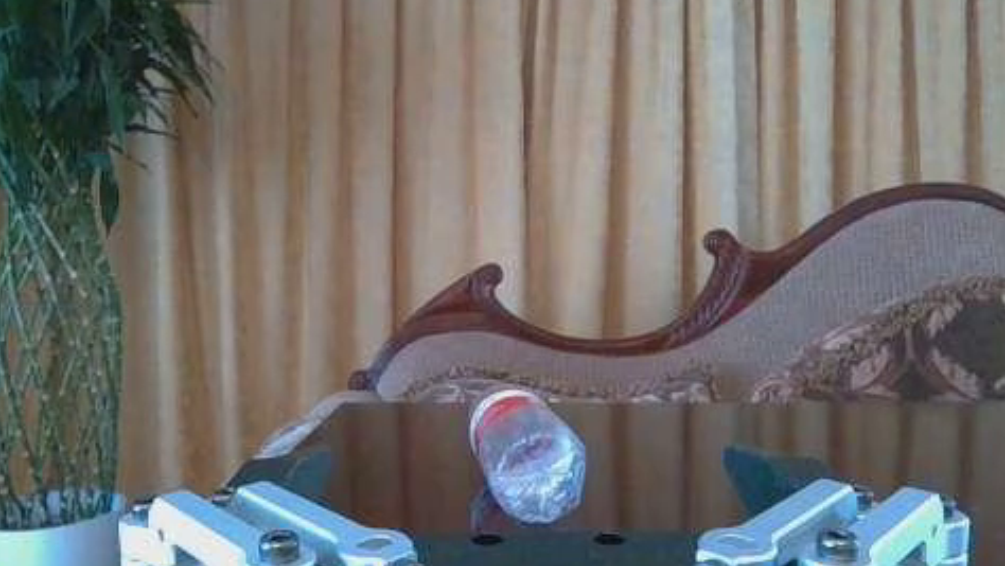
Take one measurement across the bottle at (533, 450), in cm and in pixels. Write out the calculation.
Physical size: about 6.2 cm
Edge pixels: (483, 476), (572, 431)
Size in the image = sqrt((572 - 483)^2 + (476 - 431)^2) = 100 px
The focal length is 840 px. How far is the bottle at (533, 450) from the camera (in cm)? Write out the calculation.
Depth = focal length * physical size / size in the image = 840 * 6.2 / 100 = 52.1 cm
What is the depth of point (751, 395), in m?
1.789
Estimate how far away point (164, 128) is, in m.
2.536
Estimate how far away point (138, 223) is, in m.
2.585
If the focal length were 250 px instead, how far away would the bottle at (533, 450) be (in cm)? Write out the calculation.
Depth = focal length * physical size / size in the image = 250 * 6.2 / 100 = 15.5 cm
